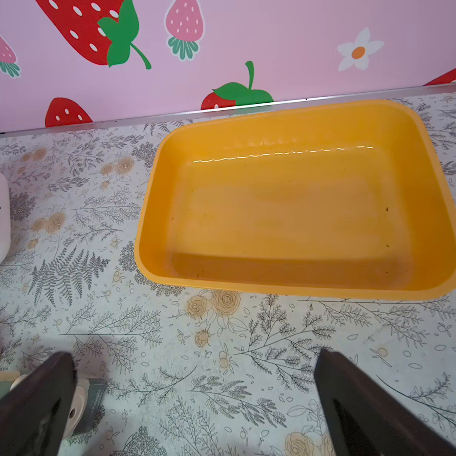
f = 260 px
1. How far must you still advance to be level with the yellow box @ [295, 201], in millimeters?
About 296 millimeters, forward only.
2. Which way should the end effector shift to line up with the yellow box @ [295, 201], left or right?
Right.
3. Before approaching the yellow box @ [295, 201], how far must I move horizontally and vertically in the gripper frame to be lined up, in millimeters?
The gripper should go 150 millimeters to the right and 57 millimeters down.
